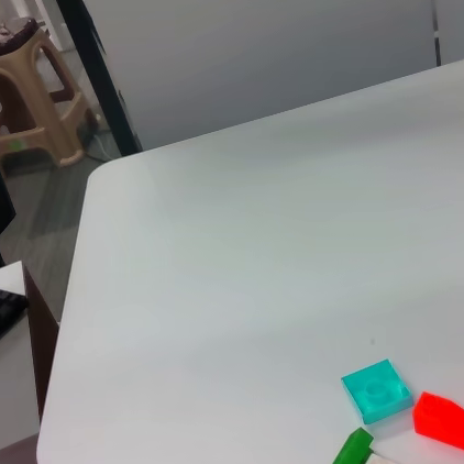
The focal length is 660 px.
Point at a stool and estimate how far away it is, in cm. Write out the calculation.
Position in the image: (20, 58)
Opposite edges: (8, 40), (56, 164)
Size in pixels = √((56 − 8)² + (164 − 40)²) = 133 px
True size ≈ 43.5 cm
Distance = focal length × true size / size in pixels = 660 × 43.5 / 133 = 215.9 cm
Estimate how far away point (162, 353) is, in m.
0.479
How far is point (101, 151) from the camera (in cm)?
239.1
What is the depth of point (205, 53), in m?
0.784
